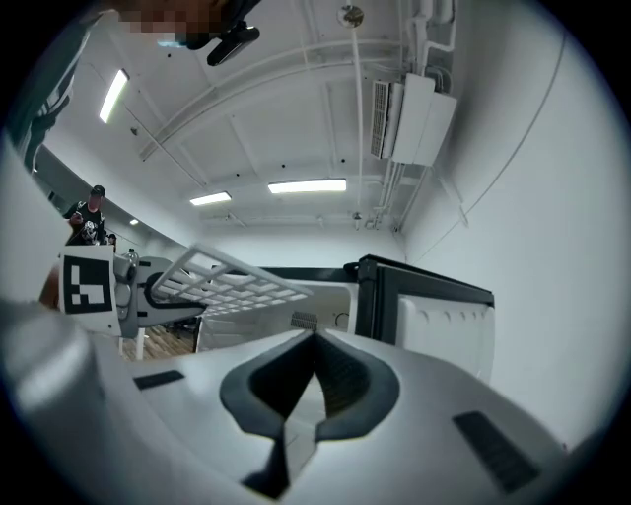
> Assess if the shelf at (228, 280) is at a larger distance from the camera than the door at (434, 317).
no
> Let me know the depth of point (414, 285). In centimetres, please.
Close to 15.3 cm.
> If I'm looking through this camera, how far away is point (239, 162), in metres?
It's 2.447 m away.
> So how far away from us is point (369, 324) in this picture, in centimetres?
It's roughly 13.4 cm from the lens.
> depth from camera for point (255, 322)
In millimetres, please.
Estimated at 463 mm.
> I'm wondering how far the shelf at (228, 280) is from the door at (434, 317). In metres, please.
Around 0.250 m, point to point.
